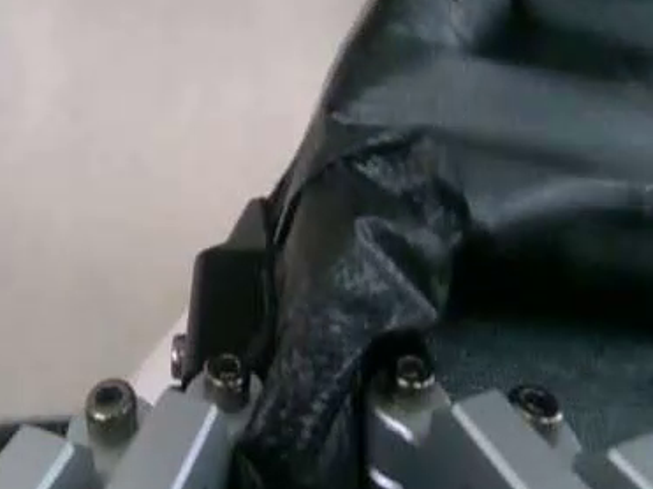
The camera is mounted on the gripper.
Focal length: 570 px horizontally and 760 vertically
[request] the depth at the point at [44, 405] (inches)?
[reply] Its depth is about 16.7 in.
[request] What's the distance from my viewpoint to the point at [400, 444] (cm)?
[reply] Approximately 9.5 cm.
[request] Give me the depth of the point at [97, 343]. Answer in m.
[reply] 0.410 m from the camera.
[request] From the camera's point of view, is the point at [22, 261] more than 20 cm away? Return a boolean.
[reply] true
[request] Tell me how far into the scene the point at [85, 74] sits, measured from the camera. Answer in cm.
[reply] Maybe 29.1 cm.
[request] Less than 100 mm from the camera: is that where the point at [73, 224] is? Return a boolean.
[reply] false
